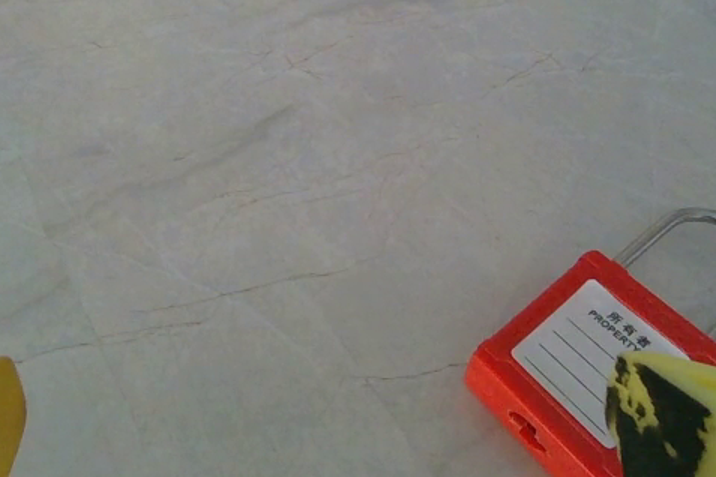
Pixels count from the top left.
Someone sees this photo reflected in a mirror. Which half, right or left, should they look at to find the white label @ [569, 353]? left
To move the padlock @ [539, 372] toward the frame edge it is already nearest, should the wrist yaw left or right? left
